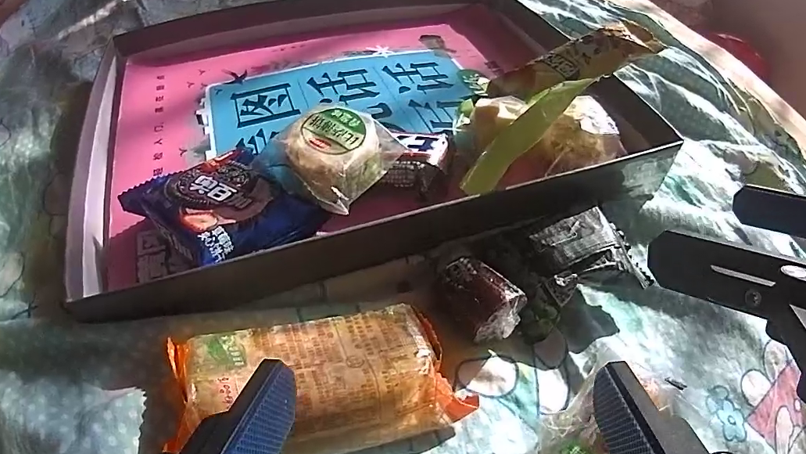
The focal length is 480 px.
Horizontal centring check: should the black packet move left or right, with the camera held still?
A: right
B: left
B
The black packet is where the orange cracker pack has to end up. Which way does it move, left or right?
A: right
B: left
A
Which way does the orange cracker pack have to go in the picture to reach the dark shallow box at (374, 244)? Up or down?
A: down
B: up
B
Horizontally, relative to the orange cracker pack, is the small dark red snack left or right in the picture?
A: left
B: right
B
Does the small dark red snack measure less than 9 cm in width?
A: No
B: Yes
B
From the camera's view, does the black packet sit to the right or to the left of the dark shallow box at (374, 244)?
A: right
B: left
A
